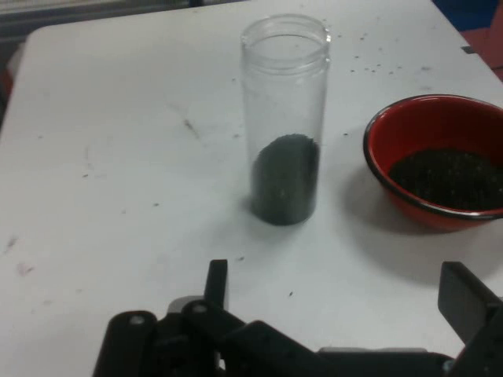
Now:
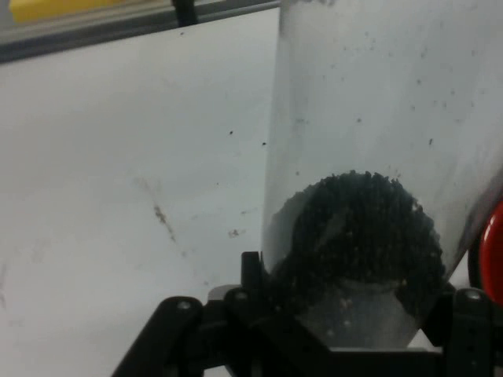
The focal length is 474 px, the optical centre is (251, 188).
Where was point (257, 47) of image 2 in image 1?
[250, 26]
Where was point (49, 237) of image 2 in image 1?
[115, 134]
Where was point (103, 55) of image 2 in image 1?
[136, 22]
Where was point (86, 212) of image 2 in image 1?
[138, 121]
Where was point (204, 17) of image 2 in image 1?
[208, 0]
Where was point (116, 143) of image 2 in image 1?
[153, 81]
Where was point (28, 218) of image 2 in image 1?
[98, 123]
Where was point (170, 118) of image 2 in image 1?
[190, 68]
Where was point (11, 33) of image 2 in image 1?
[52, 0]
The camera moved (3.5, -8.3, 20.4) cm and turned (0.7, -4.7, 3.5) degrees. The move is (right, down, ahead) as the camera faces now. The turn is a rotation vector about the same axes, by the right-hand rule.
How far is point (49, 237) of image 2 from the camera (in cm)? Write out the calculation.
In image 1: (115, 134)
Lens distortion: small
Corrected for the turn = (115, 134) rotated by (-0.7, 4.7, -3.5) degrees = (154, 148)
Shift in x = 154 - 49 = 105 px
Pixels from centre = 154 - 251 = -97 px
Depth = (focal length × move right - pixels from centre × move ahead) / shift = (474 × 3.5 - (-97) × 20.4) / 105 = (1659 - (-1978.8)) / 105 = 3637.8 / 105 = 34.6 cm
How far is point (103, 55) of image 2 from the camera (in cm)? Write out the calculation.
In image 1: (136, 22)
Lens distortion: small
Corrected for the turn = (136, 22) rotated by (-0.7, 4.7, -3.5) degrees = (167, 37)
Shift in x = 167 - 103 = 64 px
Pixels from centre = 167 - 251 = -84 px
Depth = (focal length × move right - pixels from centre × move ahead) / shift = (474 × 3.5 - (-84) × 20.4) / 64 = (1659 - (-1713.6)) / 64 = 3372.6 / 64 = 52.7 cm
